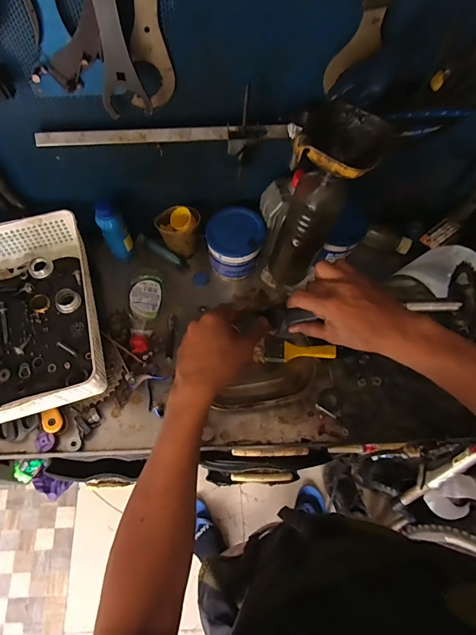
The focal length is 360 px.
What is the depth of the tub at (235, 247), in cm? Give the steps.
Opposite edges: (235, 206), (235, 280)
Physical size across the view ≈ 14.0 cm
Size in the image = 280 − 206 = 74 px
Distance = focal length × physical size ÷ size in the image = 360 × 14.0 ÷ 74 = 68.1 cm
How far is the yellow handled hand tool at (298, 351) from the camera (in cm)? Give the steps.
Opposite edges: (264, 350), (336, 352)
Physical size across the view ≈ 12.4 cm
Size in the image = √((336 − 264)² + (352 − 350)²) = 72 px
Distance = focal length × physical size ÷ size in the image = 360 × 12.4 ÷ 72 = 62.0 cm
